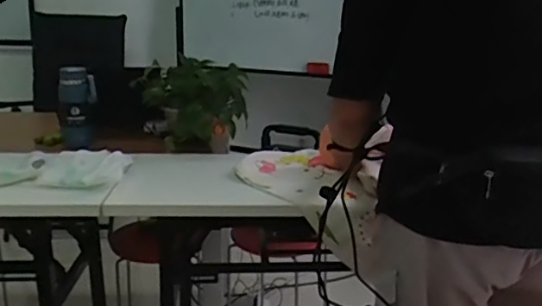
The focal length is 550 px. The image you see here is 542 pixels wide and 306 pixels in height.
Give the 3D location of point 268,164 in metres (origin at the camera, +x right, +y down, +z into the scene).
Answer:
(-0.005, 0.029, 1.395)

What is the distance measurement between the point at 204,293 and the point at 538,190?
4.055ft

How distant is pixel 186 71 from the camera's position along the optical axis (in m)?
1.524

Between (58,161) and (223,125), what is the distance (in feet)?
1.473

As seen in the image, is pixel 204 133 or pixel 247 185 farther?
pixel 204 133

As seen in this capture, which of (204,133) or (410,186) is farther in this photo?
(204,133)

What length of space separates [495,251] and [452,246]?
2.43 inches

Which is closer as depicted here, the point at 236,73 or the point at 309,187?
the point at 309,187

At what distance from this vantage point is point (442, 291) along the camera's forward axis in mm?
878

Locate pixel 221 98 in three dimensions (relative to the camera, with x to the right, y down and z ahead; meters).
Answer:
(-0.139, -0.153, 1.544)

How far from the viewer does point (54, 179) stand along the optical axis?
123.1 cm

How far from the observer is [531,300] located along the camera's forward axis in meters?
0.930

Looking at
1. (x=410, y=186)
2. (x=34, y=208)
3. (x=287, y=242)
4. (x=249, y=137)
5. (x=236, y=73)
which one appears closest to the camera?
(x=410, y=186)

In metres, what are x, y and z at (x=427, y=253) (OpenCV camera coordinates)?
(0.248, 0.159, 0.874)

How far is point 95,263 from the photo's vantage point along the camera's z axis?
1603mm

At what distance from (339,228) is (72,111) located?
2.833 feet

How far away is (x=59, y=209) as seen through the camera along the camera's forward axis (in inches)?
47.05

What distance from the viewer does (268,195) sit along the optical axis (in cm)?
120.2

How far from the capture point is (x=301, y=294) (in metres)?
1.887

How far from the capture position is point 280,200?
1.177 metres

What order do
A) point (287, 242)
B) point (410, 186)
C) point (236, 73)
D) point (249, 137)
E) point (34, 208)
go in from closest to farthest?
point (410, 186) → point (34, 208) → point (287, 242) → point (236, 73) → point (249, 137)

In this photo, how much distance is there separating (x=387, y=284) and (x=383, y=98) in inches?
13.04

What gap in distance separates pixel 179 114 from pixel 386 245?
79.9 centimetres
